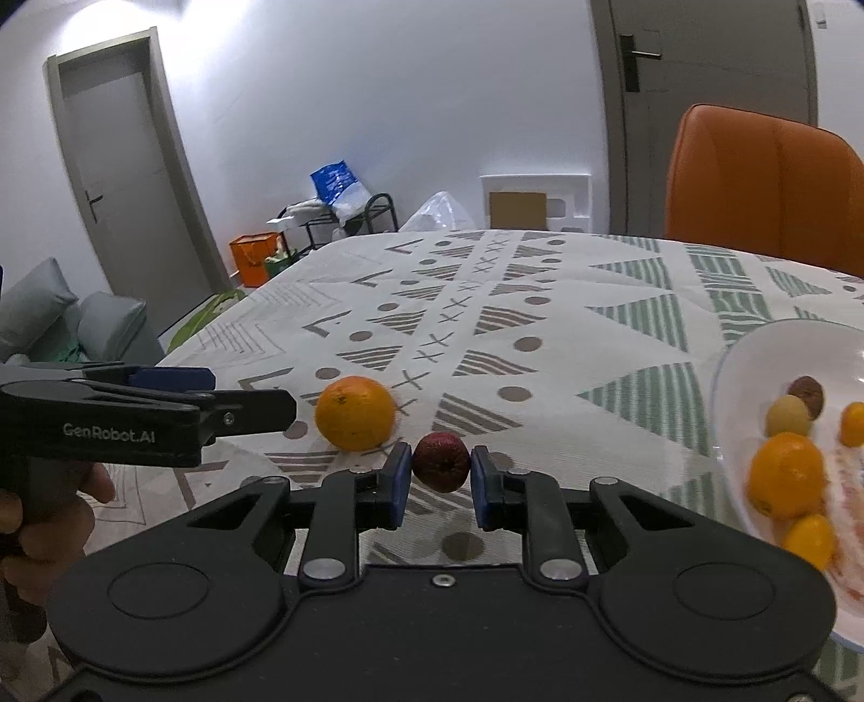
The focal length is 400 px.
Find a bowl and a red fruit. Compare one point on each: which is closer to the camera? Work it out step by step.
Bowl: at (727, 378), depth ~ 15.6 cm
Red fruit: at (440, 460), depth ~ 12.4 cm
Comparison: 12.4 < 15.6
Closer to the camera: red fruit
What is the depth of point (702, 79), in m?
0.94
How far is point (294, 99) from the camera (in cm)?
165.2
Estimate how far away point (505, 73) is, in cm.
126.1
